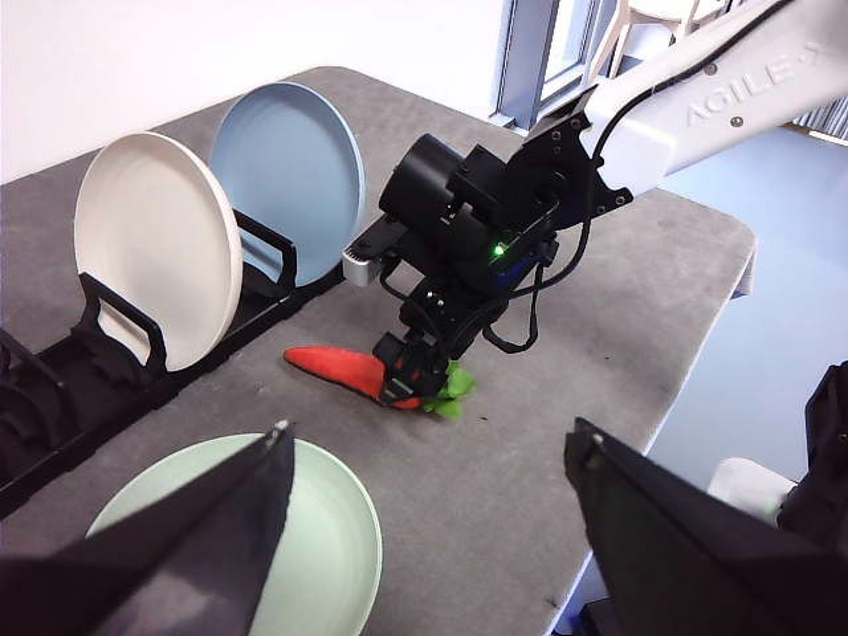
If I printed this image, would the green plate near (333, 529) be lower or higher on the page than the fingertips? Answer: lower
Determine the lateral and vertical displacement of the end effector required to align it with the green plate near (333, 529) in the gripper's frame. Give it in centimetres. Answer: left by 7; down by 23
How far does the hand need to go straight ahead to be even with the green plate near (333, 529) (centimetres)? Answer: 24
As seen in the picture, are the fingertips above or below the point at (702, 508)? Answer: above
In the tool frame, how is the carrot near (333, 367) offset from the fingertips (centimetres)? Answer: left by 9; down by 16; forward by 38
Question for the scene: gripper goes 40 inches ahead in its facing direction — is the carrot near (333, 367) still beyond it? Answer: no
